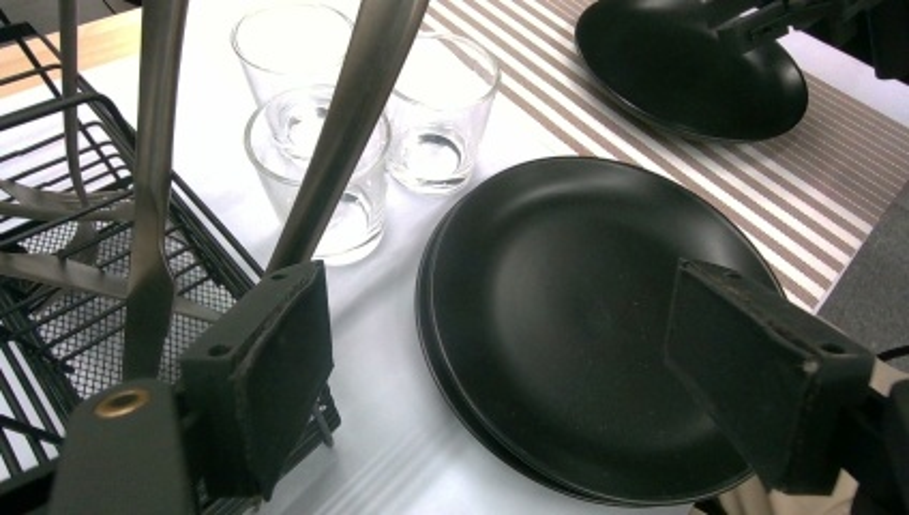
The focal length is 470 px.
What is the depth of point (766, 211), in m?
0.362
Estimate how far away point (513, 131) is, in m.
0.378
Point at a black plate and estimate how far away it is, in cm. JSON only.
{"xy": [556, 247], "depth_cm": 30.0}
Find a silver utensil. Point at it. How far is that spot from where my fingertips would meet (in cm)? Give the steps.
Where the fingertips would meet: pixel (494, 288), depth ≈ 11.4 cm
Silver utensil: pixel (148, 297), depth ≈ 17.3 cm
Forward = object depth - fingertip depth = 17.3 - 11.4 = 5.9 cm
Right of the fingertips ≈ -12.5 cm
Down from the fingertips ≈ 0.7 cm
Total distance = sqrt(forward^2 + right^2 + down^2) = sqrt(5.9^2 + (-12.5)^2 + 0.7^2) = 13.8 cm
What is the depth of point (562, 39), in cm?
45.4
